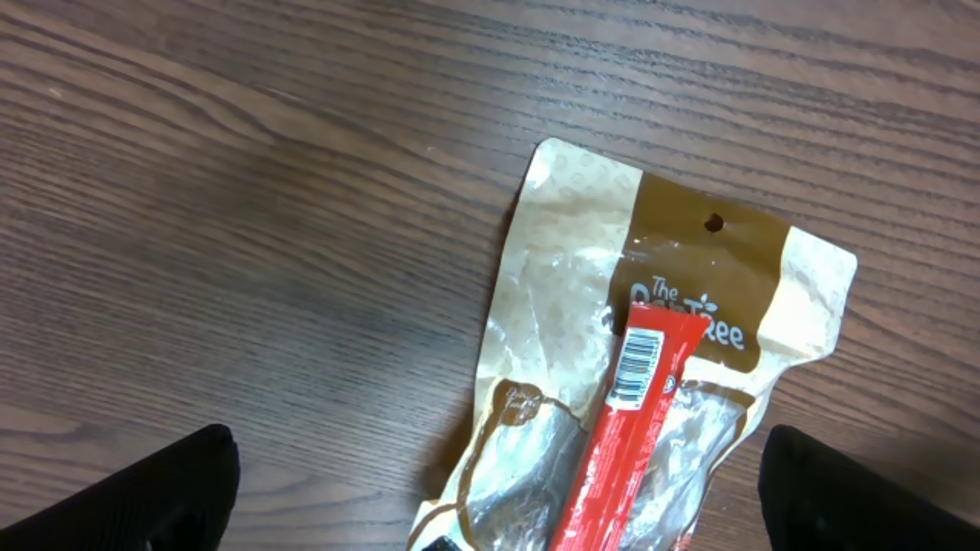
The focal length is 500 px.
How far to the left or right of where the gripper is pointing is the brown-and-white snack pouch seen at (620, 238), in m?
0.052 m to the right

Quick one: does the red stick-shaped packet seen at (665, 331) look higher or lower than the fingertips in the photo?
higher

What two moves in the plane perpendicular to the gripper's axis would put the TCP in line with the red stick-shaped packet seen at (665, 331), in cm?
6.7 cm to the right, 3.0 cm down

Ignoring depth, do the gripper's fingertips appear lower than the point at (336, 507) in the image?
no

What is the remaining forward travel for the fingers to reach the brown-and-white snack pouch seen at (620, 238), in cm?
about 11.5 cm

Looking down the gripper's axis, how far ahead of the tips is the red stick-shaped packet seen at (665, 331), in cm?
about 9.1 cm

